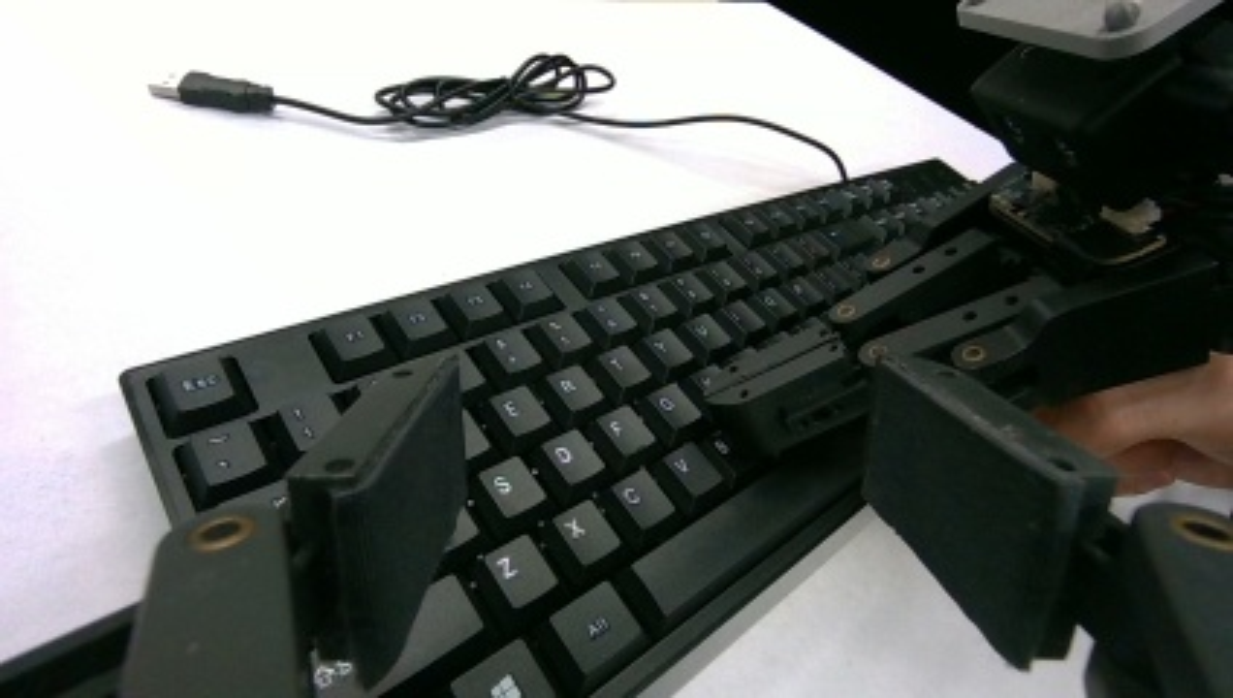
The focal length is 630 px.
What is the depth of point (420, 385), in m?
0.090
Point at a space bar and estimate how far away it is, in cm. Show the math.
Position in the image: (690, 568)
Edge pixels: (722, 503), (762, 557)
Apparent size = √((762 − 722)² + (557 − 503)²) = 67 px
Actual size ≈ 1.7 cm
Depth = focal length × actual size / apparent size = 630 × 1.7 / 67 = 16.0 cm
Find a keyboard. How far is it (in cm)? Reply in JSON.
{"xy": [635, 524], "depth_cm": 16.0}
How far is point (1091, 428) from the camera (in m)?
0.160
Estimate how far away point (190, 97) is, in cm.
26.2
